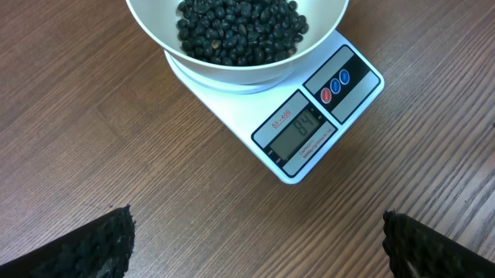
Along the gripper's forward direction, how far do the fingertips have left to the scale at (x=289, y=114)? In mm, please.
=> approximately 168 mm
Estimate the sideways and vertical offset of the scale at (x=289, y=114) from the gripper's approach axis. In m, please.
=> right by 0.024 m, down by 0.029 m
